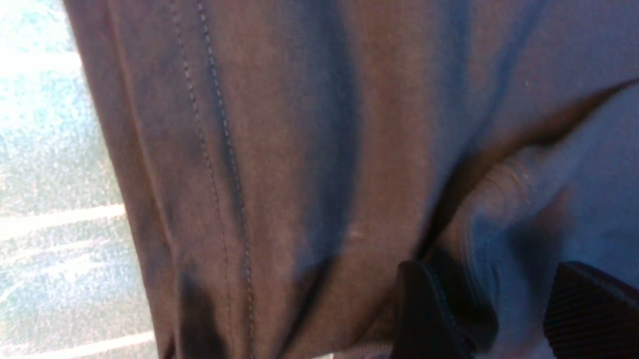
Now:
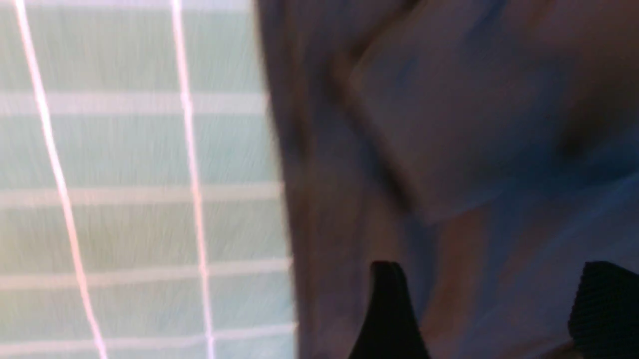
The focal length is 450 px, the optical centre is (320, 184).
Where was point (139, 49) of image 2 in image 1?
out of view
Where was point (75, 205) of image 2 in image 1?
out of view
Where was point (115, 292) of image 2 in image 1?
out of view
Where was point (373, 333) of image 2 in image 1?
on the gripper
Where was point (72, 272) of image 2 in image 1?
out of view
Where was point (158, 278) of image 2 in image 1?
out of view
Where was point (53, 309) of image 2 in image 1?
out of view
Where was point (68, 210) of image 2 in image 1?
out of view
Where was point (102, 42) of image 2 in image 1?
out of view
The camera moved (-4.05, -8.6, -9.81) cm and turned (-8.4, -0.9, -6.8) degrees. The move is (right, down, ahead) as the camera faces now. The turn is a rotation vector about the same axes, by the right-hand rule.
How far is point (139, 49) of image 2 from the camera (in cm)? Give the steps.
In image 1: out of view, so can't triangulate
Depth by eye ≈ 14.4 cm
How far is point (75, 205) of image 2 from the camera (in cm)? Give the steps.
In image 1: out of view, so can't triangulate
Depth by eye ≈ 16.6 cm
